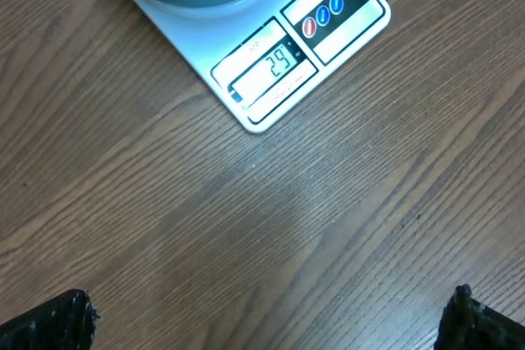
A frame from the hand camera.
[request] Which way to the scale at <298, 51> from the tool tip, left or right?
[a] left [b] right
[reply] b
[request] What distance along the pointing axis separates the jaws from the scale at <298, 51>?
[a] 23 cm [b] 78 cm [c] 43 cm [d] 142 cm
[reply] a
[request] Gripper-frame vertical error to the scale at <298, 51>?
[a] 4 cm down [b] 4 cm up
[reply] b
